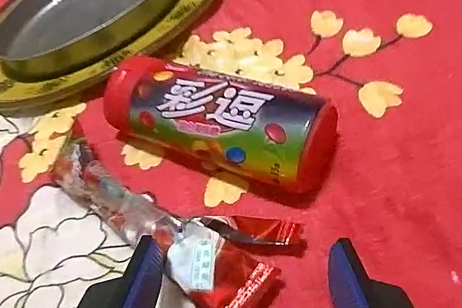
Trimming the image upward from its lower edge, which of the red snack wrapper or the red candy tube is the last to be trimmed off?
The red candy tube

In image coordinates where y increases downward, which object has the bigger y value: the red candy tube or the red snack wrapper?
The red snack wrapper

